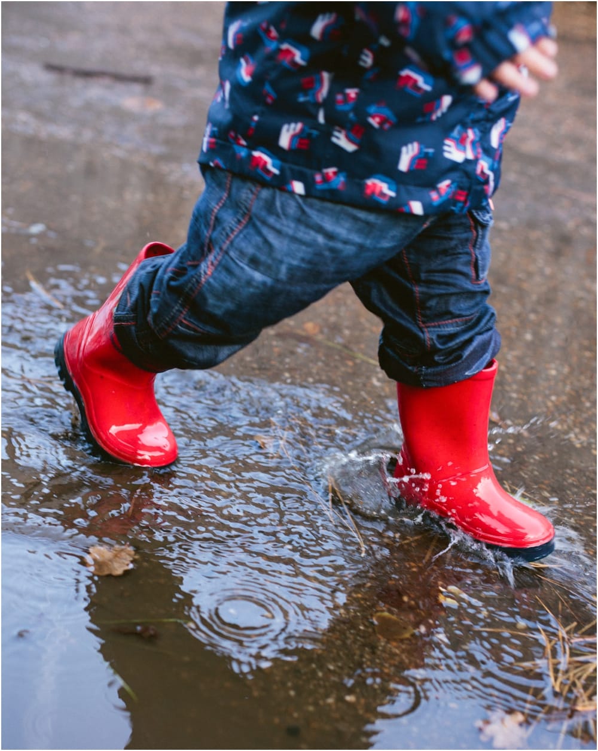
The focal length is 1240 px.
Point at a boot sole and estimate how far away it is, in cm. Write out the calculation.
Pixel: (507, 551)
Edge pixels: (394, 500), (545, 557)
Apparent span = sqrt((545 - 394)^2 + (557 - 500)^2) = 161 px
Actual span: about 15.6 cm
Depth = focal length * actual span / apparent span = 1240 * 15.6 / 161 = 120.1 cm
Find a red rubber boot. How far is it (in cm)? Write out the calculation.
Pixel: (115, 385)
Edge pixels: (99, 309), (132, 463)
Apparent span = sqrt((132 - 99)^2 + (463 - 309)^2) = 157 px
Actual span: about 15.9 cm
Depth = focal length * actual span / apparent span = 1240 * 15.9 / 157 = 125.6 cm
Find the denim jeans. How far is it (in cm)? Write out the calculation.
Pixel: (300, 268)
Edge pixels: (132, 280), (489, 289)
Apparent span = sqrt((489 - 132)^2 + (289 - 280)^2) = 357 px
Actual span: about 31.9 cm
Depth = focal length * actual span / apparent span = 1240 * 31.9 / 357 = 110.8 cm
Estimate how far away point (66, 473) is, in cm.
120.3
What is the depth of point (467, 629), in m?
1.098
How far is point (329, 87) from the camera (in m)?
0.985
